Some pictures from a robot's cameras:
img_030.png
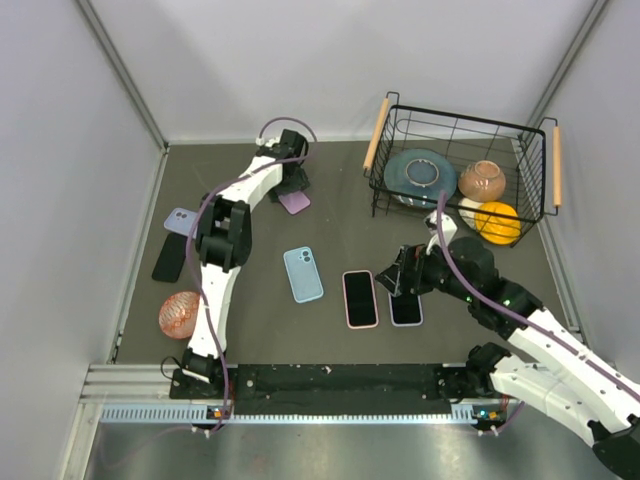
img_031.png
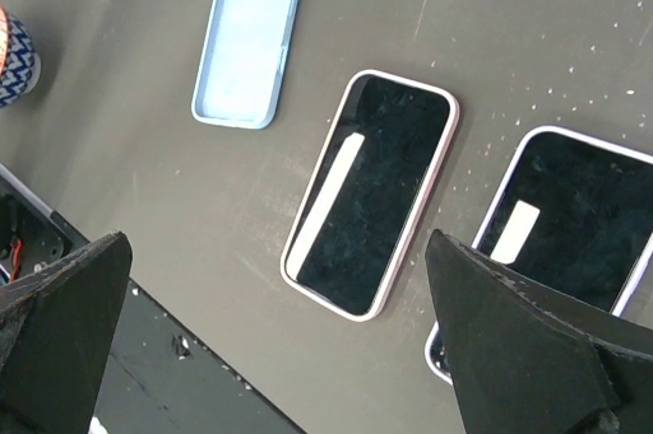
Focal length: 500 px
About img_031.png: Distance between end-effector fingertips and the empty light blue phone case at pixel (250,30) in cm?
27.8 cm
